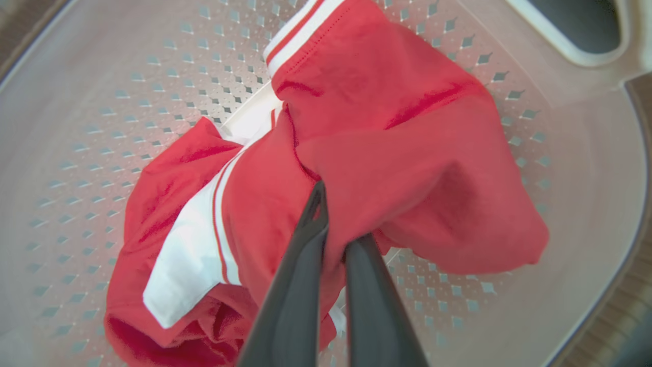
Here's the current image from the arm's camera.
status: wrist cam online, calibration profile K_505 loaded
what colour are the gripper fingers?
The gripper fingers are dark grey.

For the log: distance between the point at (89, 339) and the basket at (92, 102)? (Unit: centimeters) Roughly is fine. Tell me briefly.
About 13 cm, straight-line.

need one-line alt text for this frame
A gripper pinches red and white fabric inside a pale perforated plastic basket.

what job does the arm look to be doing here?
Handling laundry in a basket

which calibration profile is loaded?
K_505

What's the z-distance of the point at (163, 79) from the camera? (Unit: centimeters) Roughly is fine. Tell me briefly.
I'd say 13 cm.

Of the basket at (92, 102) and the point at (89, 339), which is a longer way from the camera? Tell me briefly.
That would be the point at (89, 339).

